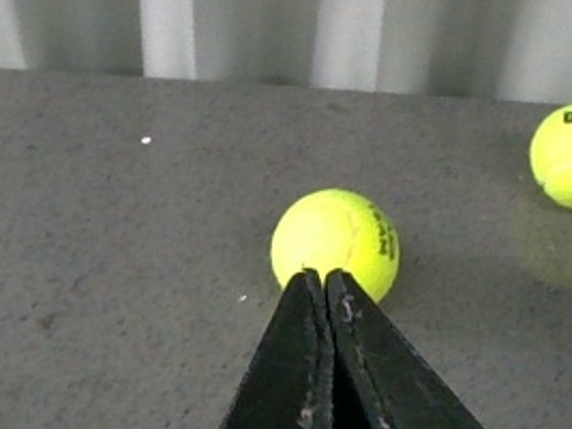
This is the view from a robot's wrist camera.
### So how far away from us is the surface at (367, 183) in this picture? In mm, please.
It's about 567 millimeters away.

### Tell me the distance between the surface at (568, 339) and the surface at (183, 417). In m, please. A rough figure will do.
Roughly 0.21 meters in a straight line.

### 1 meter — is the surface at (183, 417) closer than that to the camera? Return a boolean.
true

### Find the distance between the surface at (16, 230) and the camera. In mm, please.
Approximately 505 millimeters.

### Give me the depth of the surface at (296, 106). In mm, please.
637 millimeters from the camera.

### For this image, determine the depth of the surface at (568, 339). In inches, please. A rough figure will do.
Roughly 19 inches.

